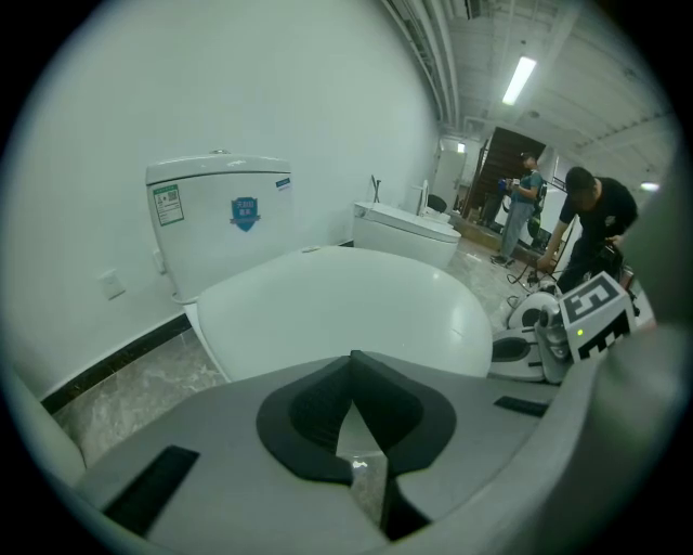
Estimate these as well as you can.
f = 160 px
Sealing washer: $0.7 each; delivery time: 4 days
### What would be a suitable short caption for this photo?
A gripper's fisheye camera looks over a white toilet in a bright room where two people are busy in the background.

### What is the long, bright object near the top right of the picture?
It is a lit ceiling light.

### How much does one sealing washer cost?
$0.7

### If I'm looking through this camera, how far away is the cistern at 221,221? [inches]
I'd estimate 10.3 inches.

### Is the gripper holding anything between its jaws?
No, the gripper does not appear to be holding anything.

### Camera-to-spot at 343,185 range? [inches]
Around 44.9 inches.

